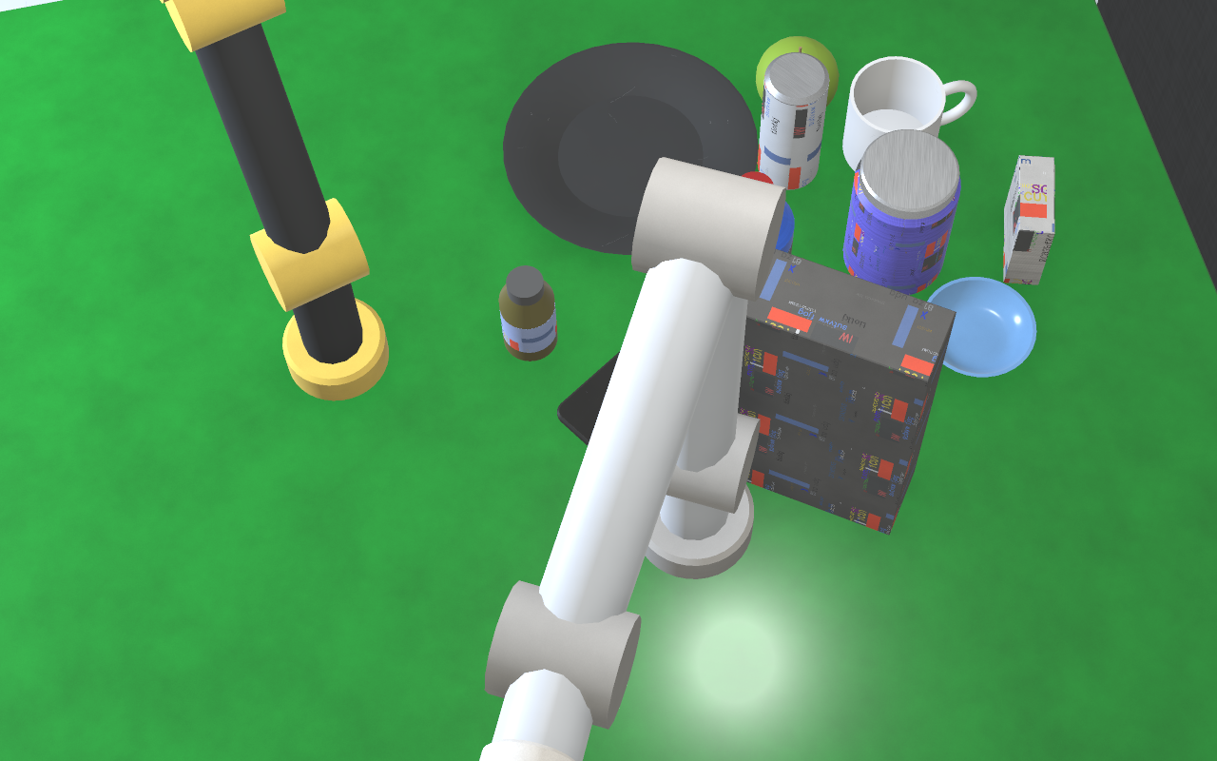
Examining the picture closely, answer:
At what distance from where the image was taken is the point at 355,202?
1793 millimetres

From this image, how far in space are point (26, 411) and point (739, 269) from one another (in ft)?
2.423

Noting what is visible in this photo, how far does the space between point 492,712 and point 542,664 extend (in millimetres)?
358

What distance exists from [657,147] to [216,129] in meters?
0.392

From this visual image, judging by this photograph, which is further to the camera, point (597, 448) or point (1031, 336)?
point (1031, 336)

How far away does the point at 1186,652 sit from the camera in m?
1.587

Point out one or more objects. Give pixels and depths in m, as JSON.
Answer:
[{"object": "bottle", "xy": [528, 315], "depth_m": 1.656}, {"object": "can", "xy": [792, 119], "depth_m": 1.692}]

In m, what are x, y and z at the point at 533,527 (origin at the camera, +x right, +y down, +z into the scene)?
(-0.060, 0.117, 1.646)

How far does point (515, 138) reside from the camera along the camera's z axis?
70.89 inches

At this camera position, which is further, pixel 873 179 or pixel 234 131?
pixel 873 179

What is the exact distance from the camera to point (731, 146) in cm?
179.8

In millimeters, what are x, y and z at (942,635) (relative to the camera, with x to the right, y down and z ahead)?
(259, 198, 1597)

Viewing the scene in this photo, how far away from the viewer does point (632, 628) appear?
48.89 inches

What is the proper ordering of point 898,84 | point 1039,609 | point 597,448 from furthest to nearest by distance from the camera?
point 898,84
point 1039,609
point 597,448

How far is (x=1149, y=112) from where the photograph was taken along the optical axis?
220.4 centimetres

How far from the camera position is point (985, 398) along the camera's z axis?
1.693 meters

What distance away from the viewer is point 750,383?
151.3 centimetres

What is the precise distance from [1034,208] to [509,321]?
43.7 centimetres
